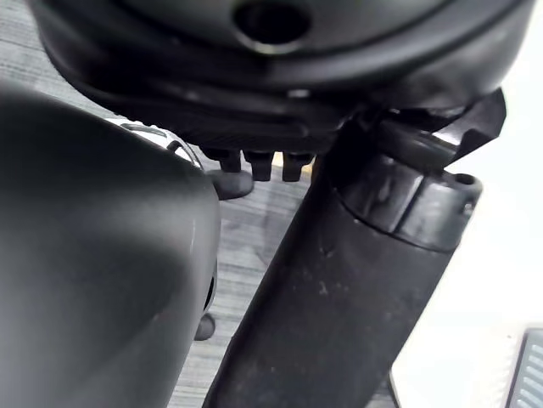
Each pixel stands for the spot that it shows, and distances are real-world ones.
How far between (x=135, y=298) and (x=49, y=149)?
0.175ft

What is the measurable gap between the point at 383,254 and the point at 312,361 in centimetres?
3.6

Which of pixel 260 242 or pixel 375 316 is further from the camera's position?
pixel 260 242

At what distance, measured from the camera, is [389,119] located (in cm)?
5.7

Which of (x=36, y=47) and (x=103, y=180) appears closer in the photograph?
(x=103, y=180)

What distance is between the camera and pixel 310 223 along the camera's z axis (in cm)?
6.9

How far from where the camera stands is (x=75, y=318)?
73mm

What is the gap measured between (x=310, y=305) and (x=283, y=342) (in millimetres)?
14

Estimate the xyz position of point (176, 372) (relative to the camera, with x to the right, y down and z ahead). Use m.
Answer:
(-0.051, 0.074, 0.120)

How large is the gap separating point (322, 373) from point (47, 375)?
75 mm

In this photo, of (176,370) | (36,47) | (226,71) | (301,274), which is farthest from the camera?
(36,47)

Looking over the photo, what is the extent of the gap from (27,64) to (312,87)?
780mm

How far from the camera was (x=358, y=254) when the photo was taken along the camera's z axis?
0.064 meters

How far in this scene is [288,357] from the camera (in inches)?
2.82

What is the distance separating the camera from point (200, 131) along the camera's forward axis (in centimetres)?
6.3

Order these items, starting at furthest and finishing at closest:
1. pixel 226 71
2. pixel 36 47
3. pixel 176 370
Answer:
pixel 36 47 → pixel 176 370 → pixel 226 71

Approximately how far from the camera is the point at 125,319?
0.282ft

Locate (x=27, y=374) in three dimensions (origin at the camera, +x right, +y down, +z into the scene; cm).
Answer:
(-6.6, 4.1, 6.3)

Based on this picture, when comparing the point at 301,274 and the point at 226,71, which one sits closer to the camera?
the point at 226,71

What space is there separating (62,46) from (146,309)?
8.2cm

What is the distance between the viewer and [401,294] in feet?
0.201

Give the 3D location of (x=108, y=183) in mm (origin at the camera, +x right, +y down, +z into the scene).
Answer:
(-55, -11, 79)

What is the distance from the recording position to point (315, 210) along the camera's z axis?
0.069m
